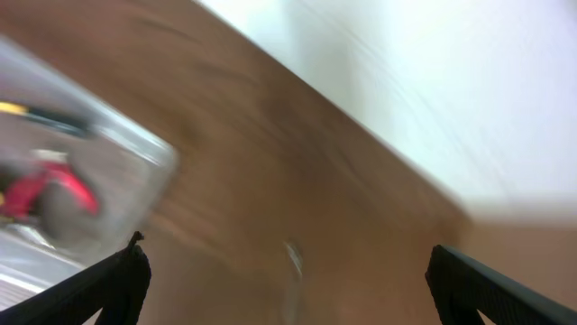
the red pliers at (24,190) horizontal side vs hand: left
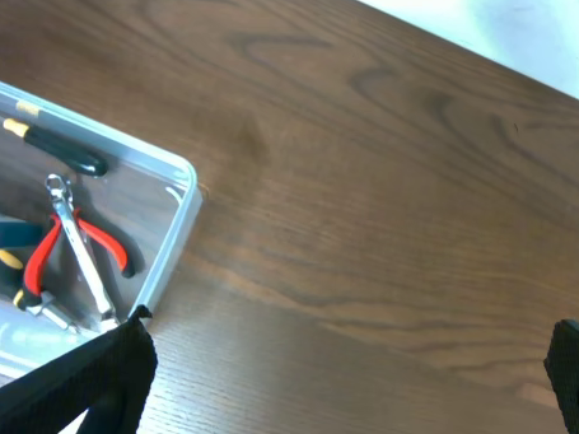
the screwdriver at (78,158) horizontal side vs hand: left
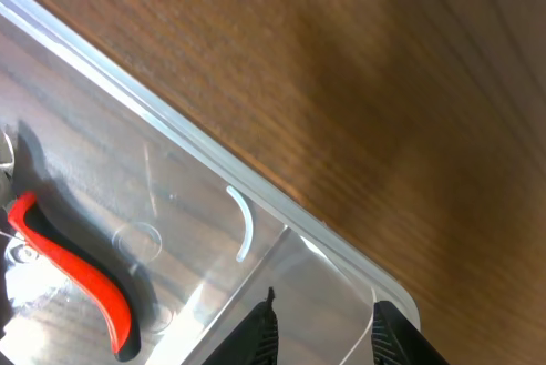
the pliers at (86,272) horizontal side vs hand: left
